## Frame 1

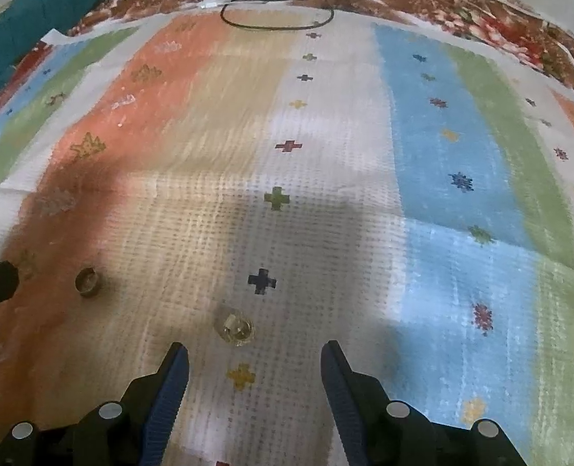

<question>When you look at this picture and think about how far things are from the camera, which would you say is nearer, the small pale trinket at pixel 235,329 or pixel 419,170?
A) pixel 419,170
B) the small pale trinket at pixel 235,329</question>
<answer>B</answer>
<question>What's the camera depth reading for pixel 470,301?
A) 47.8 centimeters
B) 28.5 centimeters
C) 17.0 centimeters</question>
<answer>C</answer>
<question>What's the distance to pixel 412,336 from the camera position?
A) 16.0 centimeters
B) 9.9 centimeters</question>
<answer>A</answer>
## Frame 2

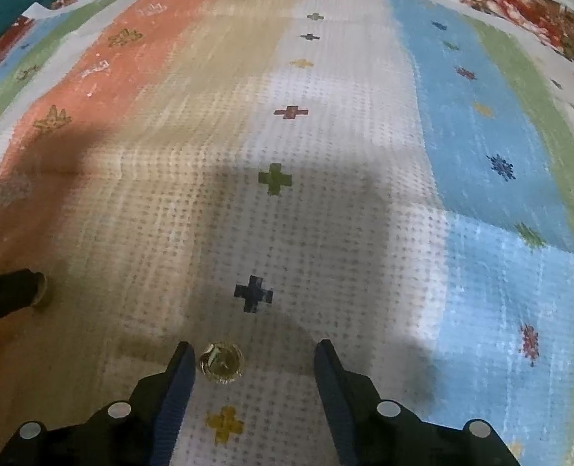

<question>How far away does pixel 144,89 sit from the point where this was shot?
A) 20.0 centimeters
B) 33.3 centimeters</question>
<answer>A</answer>
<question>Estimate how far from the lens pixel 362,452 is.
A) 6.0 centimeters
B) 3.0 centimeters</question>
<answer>A</answer>
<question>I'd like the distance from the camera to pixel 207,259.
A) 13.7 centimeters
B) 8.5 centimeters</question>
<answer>A</answer>
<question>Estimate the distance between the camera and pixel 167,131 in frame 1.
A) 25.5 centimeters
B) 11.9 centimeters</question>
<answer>A</answer>
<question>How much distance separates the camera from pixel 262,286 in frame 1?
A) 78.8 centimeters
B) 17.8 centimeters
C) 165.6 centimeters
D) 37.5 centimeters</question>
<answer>B</answer>
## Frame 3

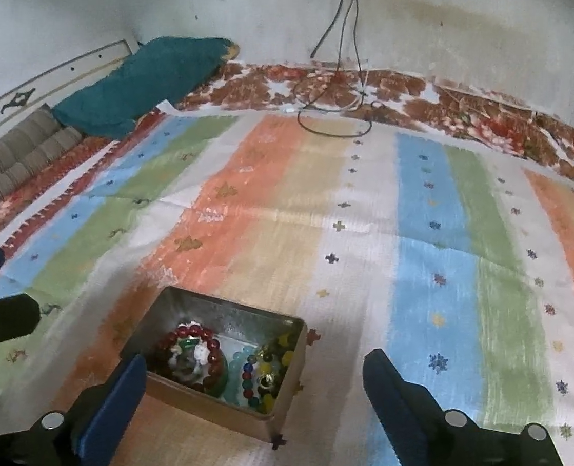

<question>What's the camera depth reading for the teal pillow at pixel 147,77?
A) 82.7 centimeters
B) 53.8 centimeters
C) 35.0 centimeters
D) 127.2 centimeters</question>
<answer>A</answer>
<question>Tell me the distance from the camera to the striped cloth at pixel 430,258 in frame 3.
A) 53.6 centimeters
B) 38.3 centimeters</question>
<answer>B</answer>
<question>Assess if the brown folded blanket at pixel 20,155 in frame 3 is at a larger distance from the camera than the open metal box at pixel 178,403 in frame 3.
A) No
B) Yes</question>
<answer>B</answer>
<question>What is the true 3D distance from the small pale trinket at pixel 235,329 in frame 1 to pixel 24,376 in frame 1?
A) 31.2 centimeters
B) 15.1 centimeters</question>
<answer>B</answer>
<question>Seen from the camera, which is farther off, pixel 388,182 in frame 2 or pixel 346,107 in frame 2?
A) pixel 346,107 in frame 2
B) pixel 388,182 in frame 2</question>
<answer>A</answer>
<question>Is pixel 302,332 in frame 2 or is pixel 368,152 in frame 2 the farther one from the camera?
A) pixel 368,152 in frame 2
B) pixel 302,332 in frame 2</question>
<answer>A</answer>
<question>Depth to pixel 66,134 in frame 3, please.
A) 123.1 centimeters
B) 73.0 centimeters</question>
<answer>B</answer>
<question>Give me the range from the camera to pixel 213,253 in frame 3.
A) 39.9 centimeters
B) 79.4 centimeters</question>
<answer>A</answer>
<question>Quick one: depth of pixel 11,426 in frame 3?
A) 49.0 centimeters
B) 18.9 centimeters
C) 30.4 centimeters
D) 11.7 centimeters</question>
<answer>B</answer>
